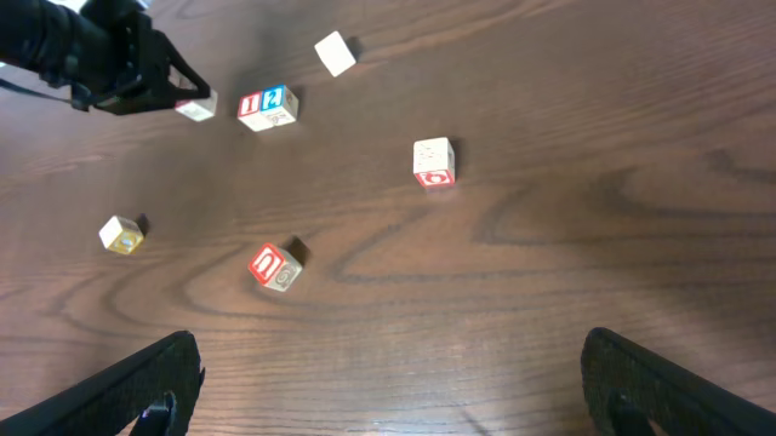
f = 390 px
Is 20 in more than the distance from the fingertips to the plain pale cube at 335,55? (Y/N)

Y.

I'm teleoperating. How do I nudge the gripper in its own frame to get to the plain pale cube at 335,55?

Left 2.2 in, up 2.1 in, forward 15.5 in.

